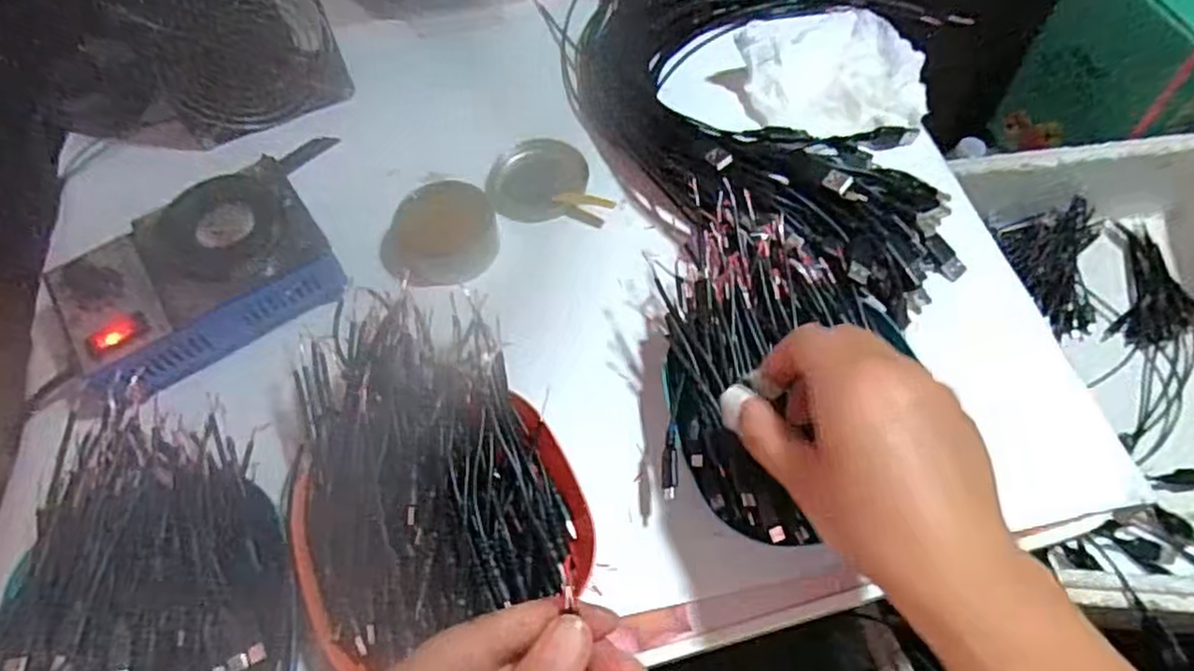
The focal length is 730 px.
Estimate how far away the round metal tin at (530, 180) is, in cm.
50.0
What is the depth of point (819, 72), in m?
0.512
